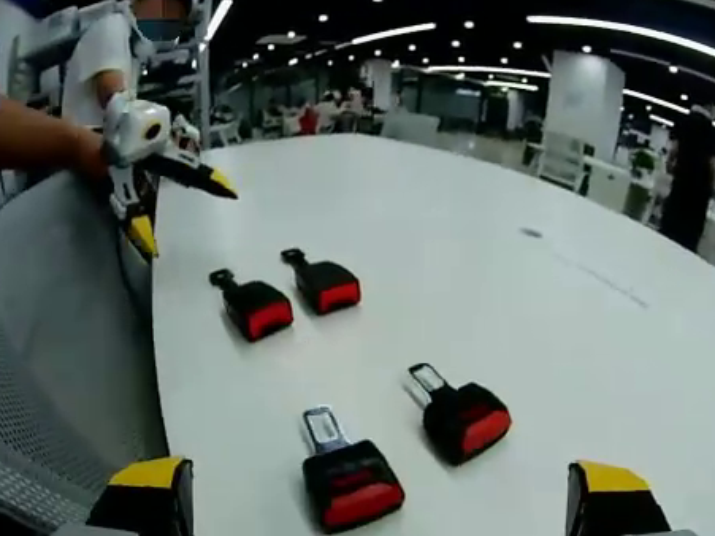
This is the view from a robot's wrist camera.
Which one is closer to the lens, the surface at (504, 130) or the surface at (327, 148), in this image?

The surface at (327, 148)

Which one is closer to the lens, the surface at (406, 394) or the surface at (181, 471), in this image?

The surface at (181, 471)

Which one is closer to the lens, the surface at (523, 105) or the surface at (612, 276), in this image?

The surface at (612, 276)

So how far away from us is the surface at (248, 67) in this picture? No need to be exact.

About 505cm

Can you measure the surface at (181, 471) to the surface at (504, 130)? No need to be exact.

About 620cm

